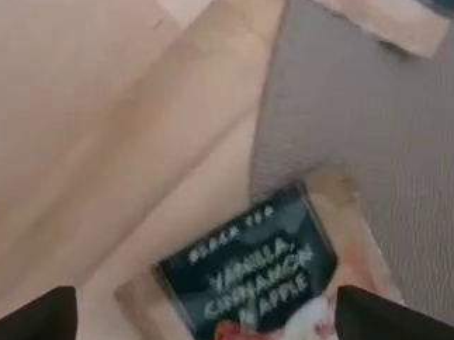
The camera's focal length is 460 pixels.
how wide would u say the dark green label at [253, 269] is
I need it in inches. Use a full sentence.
The span of the dark green label at [253, 269] from edge to edge is 1.2 inches.
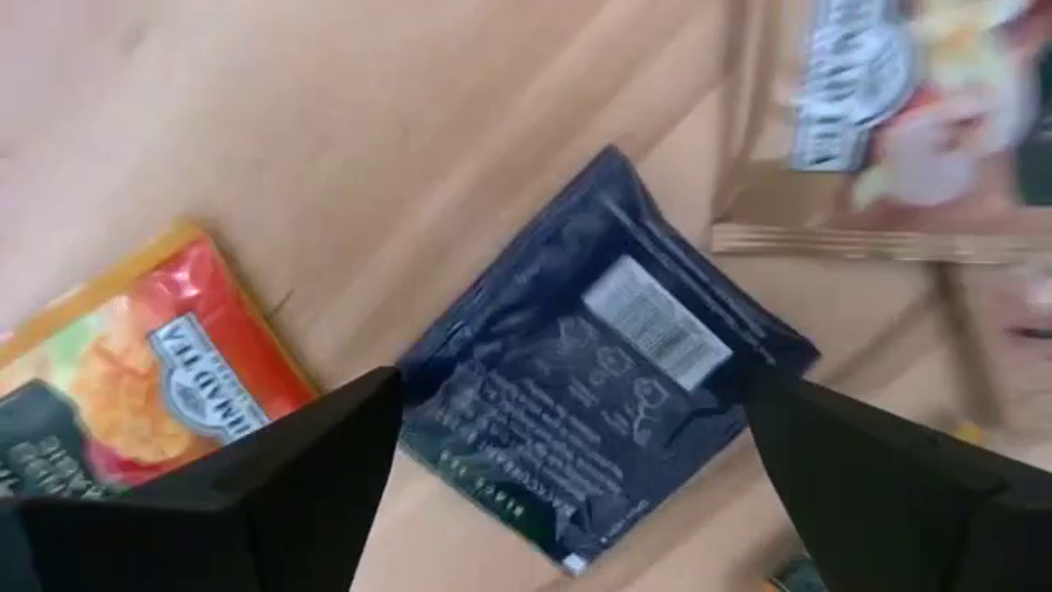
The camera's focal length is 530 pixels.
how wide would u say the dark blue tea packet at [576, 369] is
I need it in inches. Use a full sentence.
The span of the dark blue tea packet at [576, 369] from edge to edge is 2.7 inches.
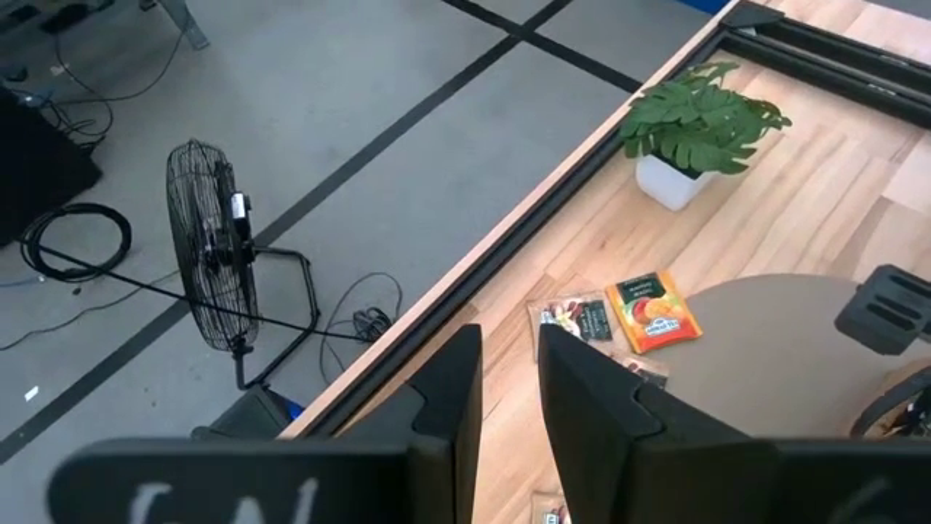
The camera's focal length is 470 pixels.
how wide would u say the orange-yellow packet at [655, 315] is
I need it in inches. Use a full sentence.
The span of the orange-yellow packet at [655, 315] from edge to edge is 2.6 inches.
